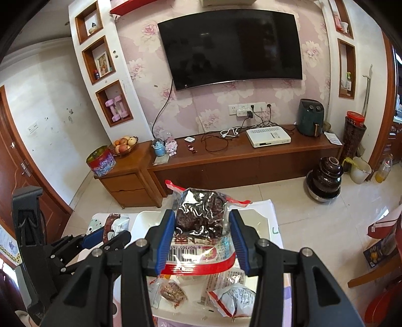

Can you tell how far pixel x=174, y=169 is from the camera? 1217 millimeters
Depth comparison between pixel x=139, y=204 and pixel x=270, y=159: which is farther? pixel x=139, y=204
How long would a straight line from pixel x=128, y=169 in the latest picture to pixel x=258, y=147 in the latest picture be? 987 millimeters
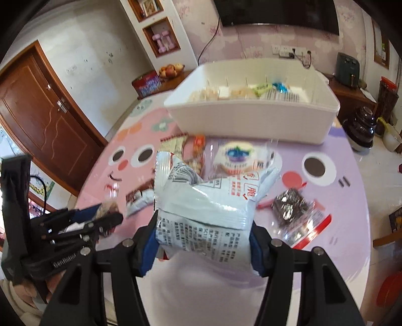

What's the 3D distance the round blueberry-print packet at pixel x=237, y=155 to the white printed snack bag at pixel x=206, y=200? 140 millimeters
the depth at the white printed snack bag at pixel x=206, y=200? 92 millimeters
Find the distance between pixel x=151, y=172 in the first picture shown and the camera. 1230 millimeters
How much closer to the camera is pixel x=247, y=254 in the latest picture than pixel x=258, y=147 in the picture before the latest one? 1012 millimeters
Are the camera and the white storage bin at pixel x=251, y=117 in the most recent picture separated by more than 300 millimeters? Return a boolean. false
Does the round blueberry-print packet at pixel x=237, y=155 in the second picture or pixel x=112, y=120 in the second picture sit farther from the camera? pixel x=112, y=120 in the second picture
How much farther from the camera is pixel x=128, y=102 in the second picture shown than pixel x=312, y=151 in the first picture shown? 1222 millimeters
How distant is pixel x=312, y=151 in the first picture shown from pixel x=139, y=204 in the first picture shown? 1593 millimeters
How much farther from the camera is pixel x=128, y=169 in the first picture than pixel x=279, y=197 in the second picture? 875 millimeters
